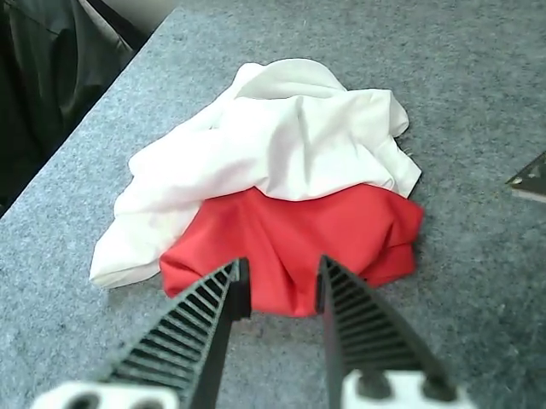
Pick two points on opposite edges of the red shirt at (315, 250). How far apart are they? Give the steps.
True size ≈ 18.4 cm
Endpoints: (161, 257), (414, 247)
Size in pixels = √((414 − 161)² + (257 − 247)²) = 253 px
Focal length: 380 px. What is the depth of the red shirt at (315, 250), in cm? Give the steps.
Depth = focal length × true size ÷ size in pixels = 380 × 18.4 ÷ 253 = 27.6 cm
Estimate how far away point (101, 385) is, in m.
0.076
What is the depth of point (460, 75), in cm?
35.4
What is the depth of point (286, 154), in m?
0.290
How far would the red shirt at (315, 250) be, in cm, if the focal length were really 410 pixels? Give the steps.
Depth = focal length × true size ÷ size in pixels = 410 × 18.4 ÷ 253 = 29.8 cm
